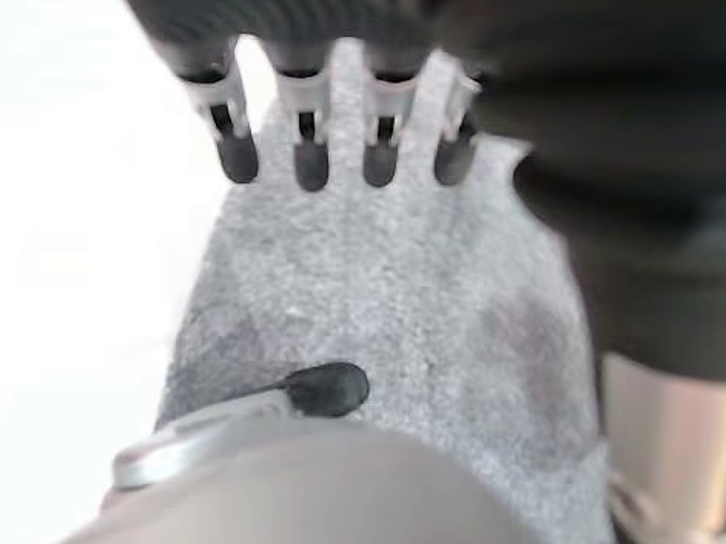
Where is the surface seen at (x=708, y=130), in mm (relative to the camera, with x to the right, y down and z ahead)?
(29, -12, 43)

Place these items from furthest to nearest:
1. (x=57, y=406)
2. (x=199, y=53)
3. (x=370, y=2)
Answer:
1. (x=57, y=406)
2. (x=199, y=53)
3. (x=370, y=2)

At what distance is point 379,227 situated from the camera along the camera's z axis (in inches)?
27.28

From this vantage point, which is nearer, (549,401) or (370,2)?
(370,2)

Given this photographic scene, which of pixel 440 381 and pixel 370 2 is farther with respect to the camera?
pixel 440 381

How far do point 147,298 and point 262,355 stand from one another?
17.8cm

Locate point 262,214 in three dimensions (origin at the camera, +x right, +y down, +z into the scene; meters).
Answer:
(-0.142, -0.082, 0.682)

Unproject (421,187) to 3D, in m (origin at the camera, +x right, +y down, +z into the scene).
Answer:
(0.085, -0.125, 0.713)

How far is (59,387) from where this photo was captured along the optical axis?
61.9cm

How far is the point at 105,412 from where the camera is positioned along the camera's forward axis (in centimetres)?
61.8

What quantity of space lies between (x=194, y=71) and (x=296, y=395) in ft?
1.79

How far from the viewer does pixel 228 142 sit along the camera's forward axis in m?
0.16

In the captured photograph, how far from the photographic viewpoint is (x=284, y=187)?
0.69 meters

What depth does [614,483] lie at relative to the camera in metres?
0.09

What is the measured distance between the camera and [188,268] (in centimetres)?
66.4

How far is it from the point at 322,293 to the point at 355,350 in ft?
0.30

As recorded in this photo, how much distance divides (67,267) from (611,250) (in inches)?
28.89

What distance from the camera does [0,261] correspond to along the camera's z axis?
2.113ft

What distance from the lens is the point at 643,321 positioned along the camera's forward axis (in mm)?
65

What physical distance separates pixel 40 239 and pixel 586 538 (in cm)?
83.4

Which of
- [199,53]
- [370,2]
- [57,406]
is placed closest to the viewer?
[370,2]

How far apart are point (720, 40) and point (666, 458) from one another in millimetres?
67

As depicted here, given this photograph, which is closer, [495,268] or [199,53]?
[199,53]
